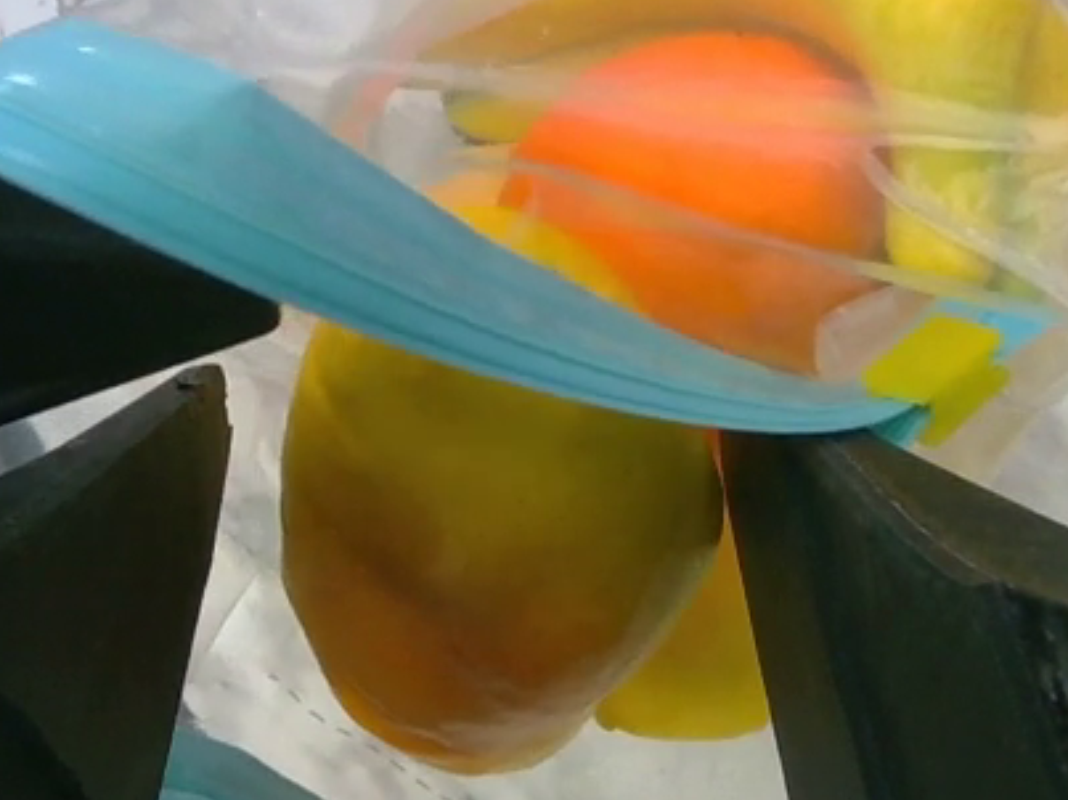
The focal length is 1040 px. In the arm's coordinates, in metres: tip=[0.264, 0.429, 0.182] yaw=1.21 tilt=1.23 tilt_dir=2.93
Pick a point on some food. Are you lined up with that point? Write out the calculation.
Food: at (496, 541)
Where the gripper would land if lowered straight down: (479, 392)
Error right in the picture ≈ 0.012 m
Error up in the picture ≈ -0.022 m
Picture right, in the arm's axes = (cos(yaw), sin(yaw)) = (cos(1.21), sin(1.21)) = (0.353, 0.936)
Picture up, in the arm's axes = (-sin(yaw), cos(yaw)) = (-0.936, 0.353)
Move = error right × picture right + error up × picture up = 0.012 × (0.353, 0.936) + (-0.022) × (-0.936, 0.353) = (0.025, 0.003) m
New position = tip + move = (0.264, 0.429) + (0.025, 0.003) = (0.289, 0.432) m
Length of the move = √(0.025² + 0.003²) = 0.025 m
Lined up (within 0.02 m)? 0.025 ≥ 0.02, so no
